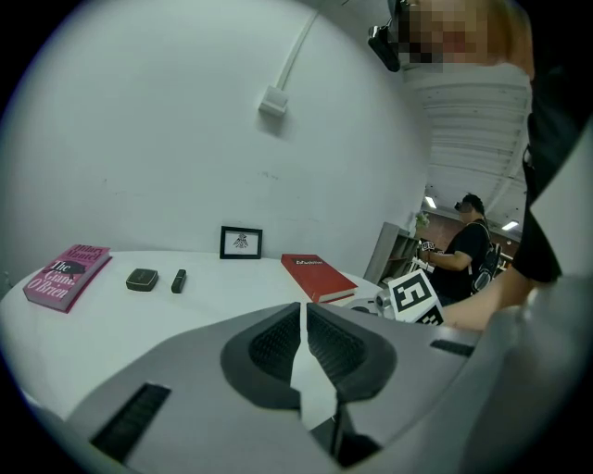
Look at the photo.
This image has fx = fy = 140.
How much distance lies between point (377, 251) and point (394, 170), point to point? In cm, please. Number only.
=> 64.6
Compute the depth of point (321, 194) in camera coordinates. In cm, please. Number only.
=> 62.8
Need depth of point (345, 295) from the camera. In cm, please. Number only.
=> 40.4
Compute the depth of point (242, 221) in camera coordinates. In cm, please. Number only.
=> 49.6
